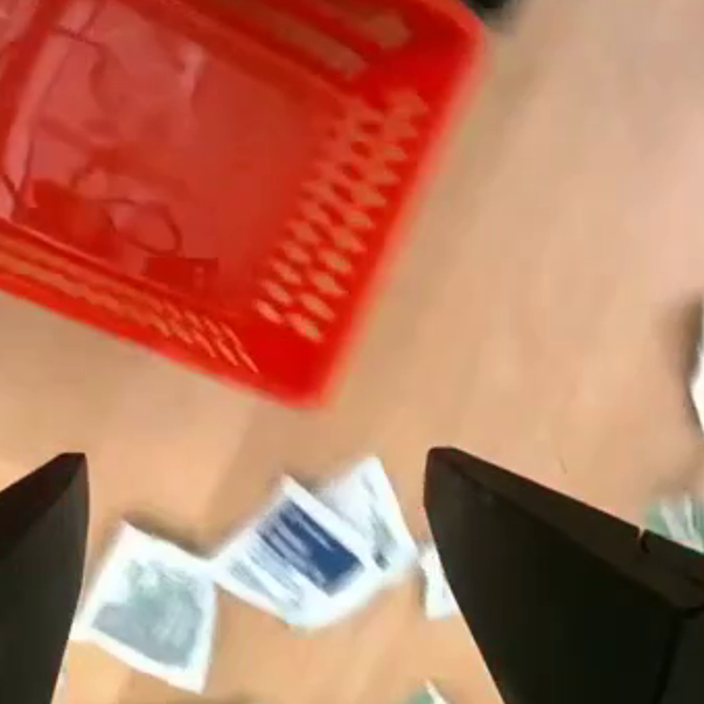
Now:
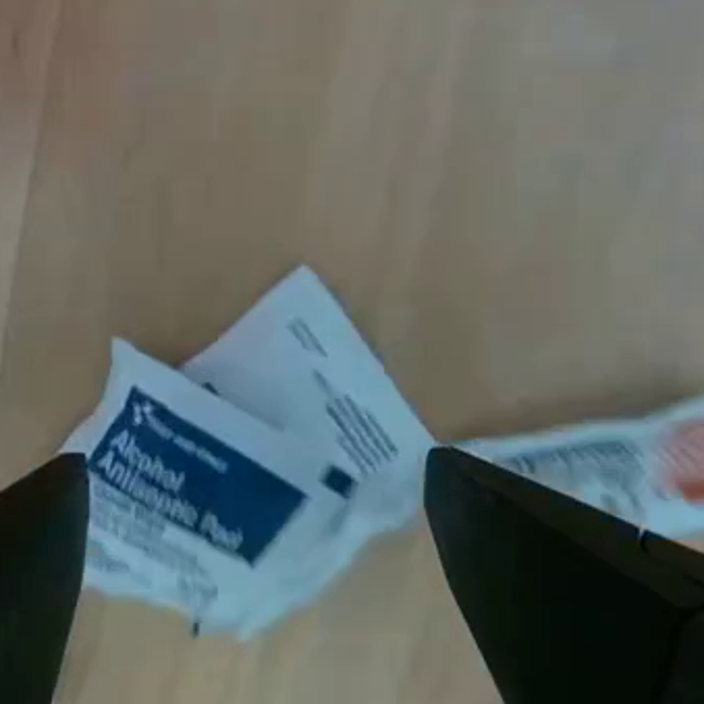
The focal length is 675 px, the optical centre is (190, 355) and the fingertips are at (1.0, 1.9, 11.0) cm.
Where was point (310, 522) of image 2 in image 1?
[363, 577]
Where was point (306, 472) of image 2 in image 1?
[364, 552]
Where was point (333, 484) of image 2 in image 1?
[375, 560]
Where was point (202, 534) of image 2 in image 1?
[308, 577]
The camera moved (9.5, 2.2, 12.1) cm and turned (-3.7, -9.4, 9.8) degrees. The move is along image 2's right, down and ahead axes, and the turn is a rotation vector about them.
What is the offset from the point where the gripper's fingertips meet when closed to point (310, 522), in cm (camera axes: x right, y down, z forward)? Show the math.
Same point in image 1: (363, 577)
Lens distortion: small
Without the rotation = (363, 577) rotated by (3.7, 9.4, -9.8) degrees = (517, 498)
Disparity in x = 517 - 310 = 207 px
Pixels from centre = 517 - 190 = 327 px
Depth = (focal length * move right - pixels from centre * move ahead) / disparity = (675 * 9.5 - 327 * 12.1) / 207 = (6412.5 - 3956.7) / 207 = 2455.8 / 207 = 11.9 cm
Right of the camera = (x - centre x) * depth / focal length = (310 - 190) * 11.9 / 675 = 2.1 cm
Down from the camera = (y - centre y) * depth / focal length = (522 - 355) * 11.9 / 675 = 2.9 cm
Offset = (right, down, depth) - fingertips = (2.1, 2.9, 11.9) - (1.0, 1.9, 11.0) = (1.1, 1.0, 0.9) cm
If I closed now, would that point be between the fingertips? maybe
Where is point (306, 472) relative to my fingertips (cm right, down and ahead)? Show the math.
Same point in image 1: (364, 552)
Lens distortion: small
Without the rotation = (364, 552) rotated by (3.7, 9.4, -9.8) degrees = (514, 473)
Disparity in x = 514 - 306 = 208 px
Pixels from centre = 514 - 190 = 324 px
Depth = (focal length * move right - pixels from centre * move ahead) / disparity = (675 * 9.5 - 324 * 12.1) / 208 = (6412.5 - 3920.4) / 208 = 2492.1 / 208 = 12.0 cm
Right of the camera = (x - centre x) * depth / focal length = (306 - 190) * 12.0 / 675 = 2.1 cm
Down from the camera = (y - centre y) * depth / focal length = (472 - 355) * 12.0 / 675 = 2.1 cm
Offset = (right, down, depth) - fingertips = (2.1, 2.1, 12.0) - (1.0, 1.9, 11.0) = (1.1, 0.2, 1.0) cm
If I closed now, would that point be between the fingertips? maybe
